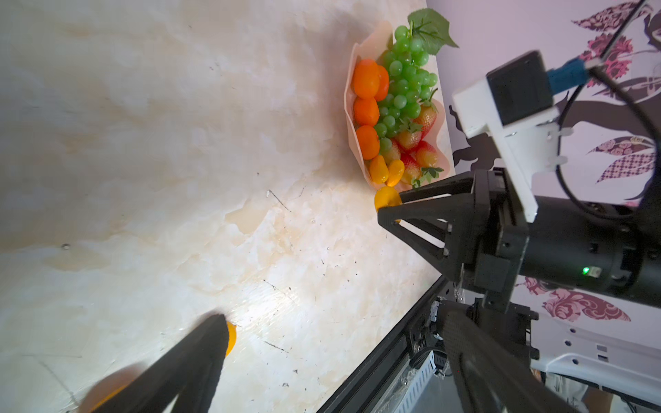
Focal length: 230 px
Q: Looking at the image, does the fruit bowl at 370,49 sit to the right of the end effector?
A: yes
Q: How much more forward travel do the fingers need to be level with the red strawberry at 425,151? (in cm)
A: 29.0
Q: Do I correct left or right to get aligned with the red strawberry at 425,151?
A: right
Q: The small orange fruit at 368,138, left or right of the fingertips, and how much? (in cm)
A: right 4.7
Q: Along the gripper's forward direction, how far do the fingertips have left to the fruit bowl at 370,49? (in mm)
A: 291
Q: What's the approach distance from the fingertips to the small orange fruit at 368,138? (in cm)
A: 24.2
